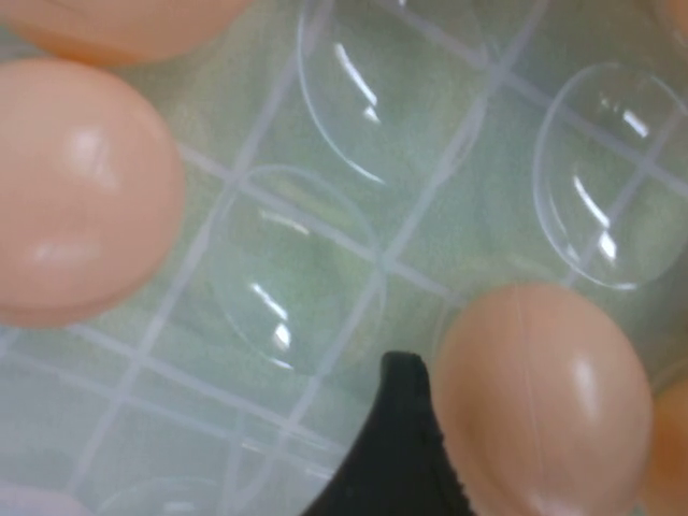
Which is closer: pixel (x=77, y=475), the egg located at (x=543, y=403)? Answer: egg located at (x=543, y=403)
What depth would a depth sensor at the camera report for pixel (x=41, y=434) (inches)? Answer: 6.4
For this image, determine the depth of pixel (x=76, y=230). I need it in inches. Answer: 4.1
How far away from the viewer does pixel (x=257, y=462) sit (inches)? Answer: 6.6
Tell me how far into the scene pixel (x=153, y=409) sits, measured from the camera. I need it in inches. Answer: 6.4
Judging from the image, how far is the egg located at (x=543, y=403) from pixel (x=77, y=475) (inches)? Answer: 4.5
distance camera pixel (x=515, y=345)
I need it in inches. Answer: 5.2
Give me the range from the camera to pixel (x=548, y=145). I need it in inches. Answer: 6.0
